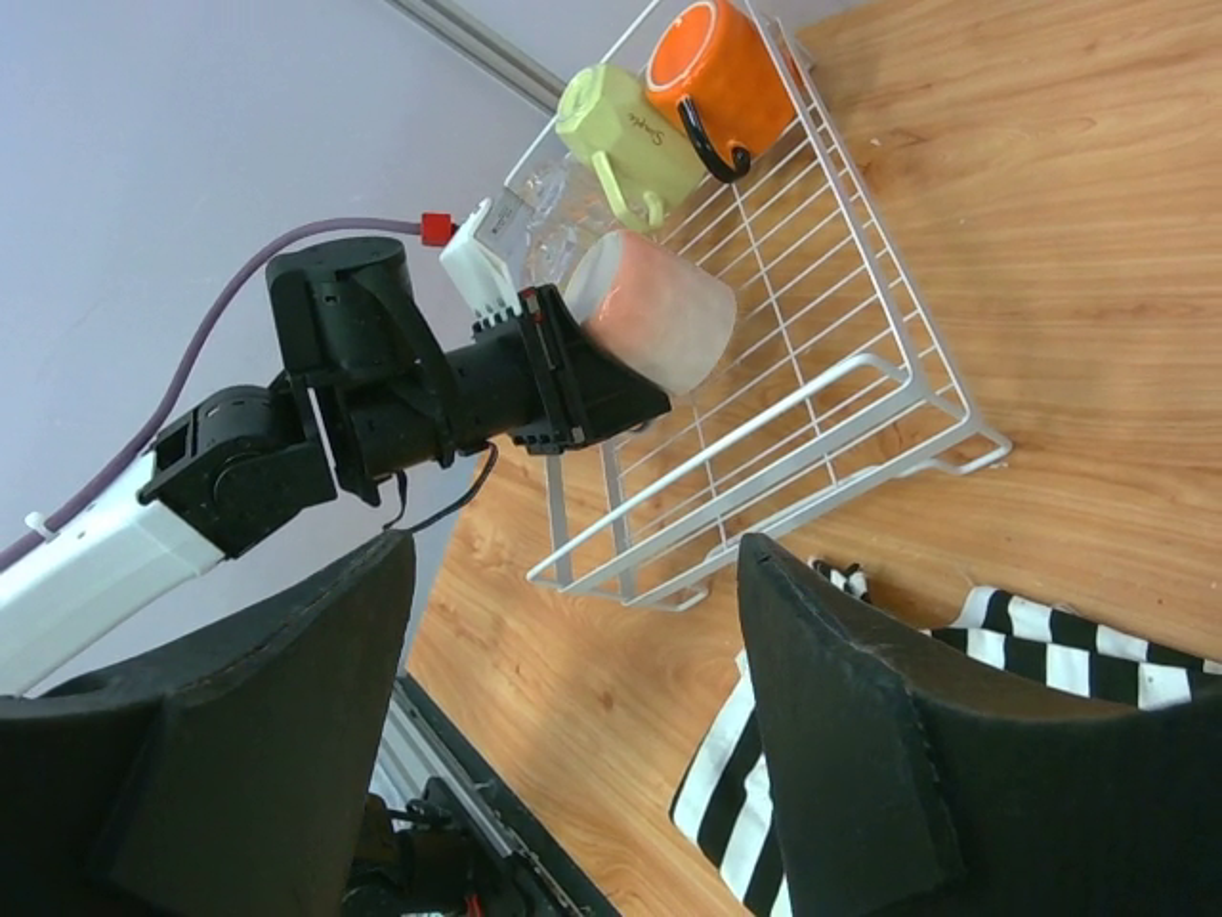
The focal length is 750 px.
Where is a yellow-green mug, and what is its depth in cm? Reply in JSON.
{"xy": [642, 161], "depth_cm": 58.1}
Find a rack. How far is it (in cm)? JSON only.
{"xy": [837, 402], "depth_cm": 49.0}
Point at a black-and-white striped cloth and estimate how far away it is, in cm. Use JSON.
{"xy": [1016, 635], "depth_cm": 35.5}
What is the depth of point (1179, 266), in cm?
35.9
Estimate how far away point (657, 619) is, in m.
0.560
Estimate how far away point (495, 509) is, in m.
0.798
